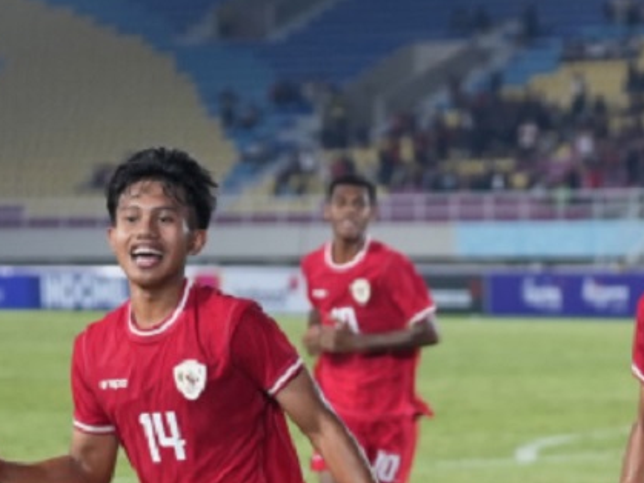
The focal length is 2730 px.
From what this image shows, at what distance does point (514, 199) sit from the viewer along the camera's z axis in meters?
54.4

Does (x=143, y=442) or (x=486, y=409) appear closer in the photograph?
(x=143, y=442)

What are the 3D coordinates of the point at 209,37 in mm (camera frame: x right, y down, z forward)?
(-3081, -5619, 76139)

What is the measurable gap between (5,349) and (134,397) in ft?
116

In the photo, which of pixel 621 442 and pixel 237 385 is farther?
pixel 621 442

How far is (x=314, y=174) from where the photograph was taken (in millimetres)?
63914

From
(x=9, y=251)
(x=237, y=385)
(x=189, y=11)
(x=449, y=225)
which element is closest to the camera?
(x=237, y=385)

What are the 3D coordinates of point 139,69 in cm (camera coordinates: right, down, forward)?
(-491, -461, 7434)

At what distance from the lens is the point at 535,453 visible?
965 inches

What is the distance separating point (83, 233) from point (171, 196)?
5639 centimetres

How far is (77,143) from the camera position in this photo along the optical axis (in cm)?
7096

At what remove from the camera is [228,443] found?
24.5 feet

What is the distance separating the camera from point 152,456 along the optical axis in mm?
7495

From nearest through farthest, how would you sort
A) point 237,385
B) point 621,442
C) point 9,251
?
point 237,385 → point 621,442 → point 9,251

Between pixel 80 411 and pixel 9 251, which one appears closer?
pixel 80 411

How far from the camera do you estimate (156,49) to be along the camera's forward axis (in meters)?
75.3

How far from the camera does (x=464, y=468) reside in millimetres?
23284

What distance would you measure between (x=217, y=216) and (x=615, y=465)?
125 ft

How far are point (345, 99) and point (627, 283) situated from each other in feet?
63.5

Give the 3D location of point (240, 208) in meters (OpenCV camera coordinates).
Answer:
(-1.83, -0.74, 62.09)

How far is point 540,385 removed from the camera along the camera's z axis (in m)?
33.0

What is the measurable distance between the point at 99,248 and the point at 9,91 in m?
12.9

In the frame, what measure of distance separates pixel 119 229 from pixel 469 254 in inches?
1868
